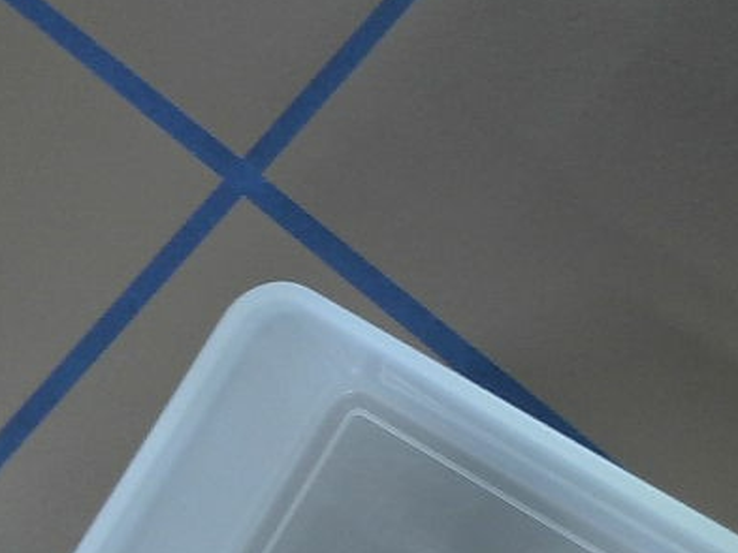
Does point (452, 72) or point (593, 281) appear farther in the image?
point (452, 72)

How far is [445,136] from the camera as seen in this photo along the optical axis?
0.314 m

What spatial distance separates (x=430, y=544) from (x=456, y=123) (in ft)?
0.479

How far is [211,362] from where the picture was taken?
0.215m

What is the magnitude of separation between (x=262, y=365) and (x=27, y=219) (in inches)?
5.31

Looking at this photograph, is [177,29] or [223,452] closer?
[223,452]

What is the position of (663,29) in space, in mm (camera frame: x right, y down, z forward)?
(103, -87, 313)

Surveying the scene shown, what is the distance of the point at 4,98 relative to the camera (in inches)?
13.53

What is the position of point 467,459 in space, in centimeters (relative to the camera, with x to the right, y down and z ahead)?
(3.2, 6.0, 28.0)

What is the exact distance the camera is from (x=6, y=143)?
338 mm

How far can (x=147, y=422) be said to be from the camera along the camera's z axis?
0.302 m

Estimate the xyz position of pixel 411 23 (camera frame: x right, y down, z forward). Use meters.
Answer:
(0.016, -0.092, 0.327)

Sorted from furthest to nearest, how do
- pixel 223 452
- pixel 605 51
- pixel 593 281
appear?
pixel 605 51, pixel 593 281, pixel 223 452

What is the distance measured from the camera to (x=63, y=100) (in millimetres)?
340

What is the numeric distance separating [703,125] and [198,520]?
21.4 centimetres

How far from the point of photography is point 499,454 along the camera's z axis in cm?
27.6

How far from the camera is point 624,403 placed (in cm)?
28.1

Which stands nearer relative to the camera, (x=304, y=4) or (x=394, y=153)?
(x=394, y=153)

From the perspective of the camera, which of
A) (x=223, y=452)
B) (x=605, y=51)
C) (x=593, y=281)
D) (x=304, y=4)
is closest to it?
(x=223, y=452)

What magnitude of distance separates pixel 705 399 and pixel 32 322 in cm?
23.4

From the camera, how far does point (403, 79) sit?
322 millimetres

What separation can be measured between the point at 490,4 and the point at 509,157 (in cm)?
5.9

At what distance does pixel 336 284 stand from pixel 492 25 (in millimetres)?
110
